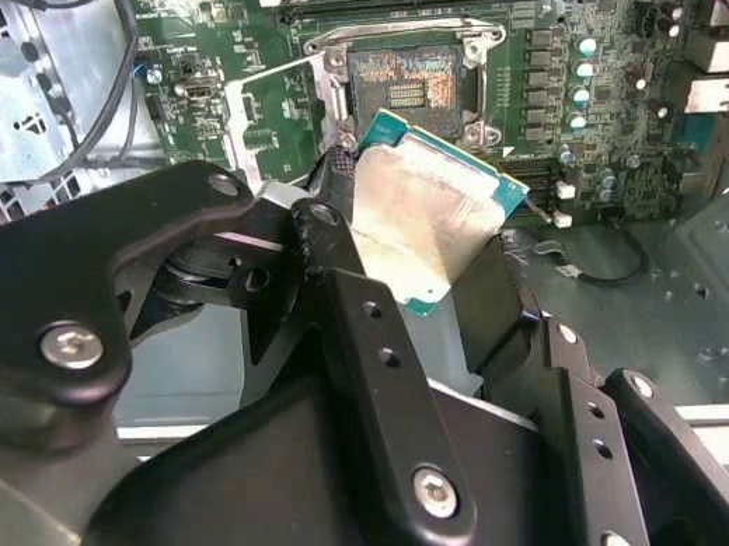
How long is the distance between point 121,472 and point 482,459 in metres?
0.047

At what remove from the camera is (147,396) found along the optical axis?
0.845 ft

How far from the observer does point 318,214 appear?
0.115 metres

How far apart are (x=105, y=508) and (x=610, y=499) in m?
0.062

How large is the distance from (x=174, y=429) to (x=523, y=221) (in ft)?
0.743

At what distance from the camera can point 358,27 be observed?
0.899ft

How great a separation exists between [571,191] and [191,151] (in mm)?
218

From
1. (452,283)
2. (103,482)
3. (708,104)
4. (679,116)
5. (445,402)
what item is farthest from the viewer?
(679,116)

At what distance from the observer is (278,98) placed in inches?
11.83

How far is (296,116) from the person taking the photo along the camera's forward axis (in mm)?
306

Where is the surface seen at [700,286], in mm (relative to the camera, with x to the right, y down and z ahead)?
(162, 6, 264)

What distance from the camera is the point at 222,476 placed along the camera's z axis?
60mm

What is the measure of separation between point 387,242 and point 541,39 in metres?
0.182

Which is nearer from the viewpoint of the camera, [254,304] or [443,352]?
[254,304]

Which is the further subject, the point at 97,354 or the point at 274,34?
the point at 274,34

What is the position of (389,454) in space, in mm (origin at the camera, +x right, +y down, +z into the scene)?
(3, 21, 64)

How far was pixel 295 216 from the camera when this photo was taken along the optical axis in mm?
115

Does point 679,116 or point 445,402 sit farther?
point 679,116

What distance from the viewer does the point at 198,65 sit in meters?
0.291

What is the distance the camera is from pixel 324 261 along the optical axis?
0.327 feet

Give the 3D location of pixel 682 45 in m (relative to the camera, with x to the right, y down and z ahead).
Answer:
(0.161, -0.116, 0.272)

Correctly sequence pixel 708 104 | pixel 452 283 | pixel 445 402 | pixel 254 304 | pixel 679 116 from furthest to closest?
pixel 679 116 > pixel 708 104 > pixel 452 283 > pixel 254 304 > pixel 445 402

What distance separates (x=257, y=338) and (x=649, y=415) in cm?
7.5
